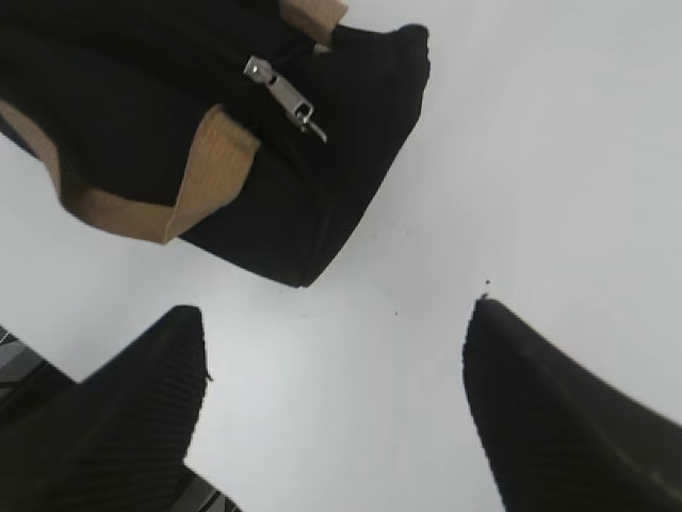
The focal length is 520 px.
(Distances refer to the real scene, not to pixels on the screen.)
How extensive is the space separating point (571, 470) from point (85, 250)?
14.93 inches

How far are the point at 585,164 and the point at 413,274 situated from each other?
150 millimetres

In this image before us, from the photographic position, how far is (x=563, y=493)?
76 mm

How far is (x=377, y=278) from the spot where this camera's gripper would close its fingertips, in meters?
0.265

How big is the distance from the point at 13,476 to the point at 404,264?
0.335 metres

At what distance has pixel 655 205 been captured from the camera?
38.7 centimetres

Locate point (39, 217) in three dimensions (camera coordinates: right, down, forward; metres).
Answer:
(-0.220, -0.014, 0.382)

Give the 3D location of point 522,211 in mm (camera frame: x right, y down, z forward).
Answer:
(132, -18, 386)

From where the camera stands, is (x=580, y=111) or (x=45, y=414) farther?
(x=580, y=111)

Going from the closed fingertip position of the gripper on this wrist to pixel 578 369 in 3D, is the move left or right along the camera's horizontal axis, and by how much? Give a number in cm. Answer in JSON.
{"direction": "right", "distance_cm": 4.1}

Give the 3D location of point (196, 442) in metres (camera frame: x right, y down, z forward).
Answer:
(-0.106, 0.148, 0.380)

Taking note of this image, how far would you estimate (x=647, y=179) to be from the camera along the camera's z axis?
1.271 ft

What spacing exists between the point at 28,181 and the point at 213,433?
0.743 ft

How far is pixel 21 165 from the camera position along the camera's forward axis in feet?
1.255

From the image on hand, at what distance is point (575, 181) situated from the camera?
387mm

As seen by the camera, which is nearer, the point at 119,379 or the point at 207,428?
the point at 119,379

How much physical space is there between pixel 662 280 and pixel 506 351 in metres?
0.353

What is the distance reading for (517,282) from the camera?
38.5cm

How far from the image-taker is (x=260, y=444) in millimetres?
381

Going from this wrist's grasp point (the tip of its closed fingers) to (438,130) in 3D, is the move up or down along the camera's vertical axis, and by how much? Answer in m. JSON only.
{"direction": "up", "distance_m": 0.104}

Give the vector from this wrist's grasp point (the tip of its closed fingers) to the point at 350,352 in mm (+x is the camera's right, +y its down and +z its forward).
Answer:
(6, 60, 262)

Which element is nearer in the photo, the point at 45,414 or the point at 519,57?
the point at 45,414

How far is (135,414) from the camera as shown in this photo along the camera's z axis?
82 mm

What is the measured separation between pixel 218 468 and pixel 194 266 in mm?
147

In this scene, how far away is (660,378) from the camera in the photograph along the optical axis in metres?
0.385
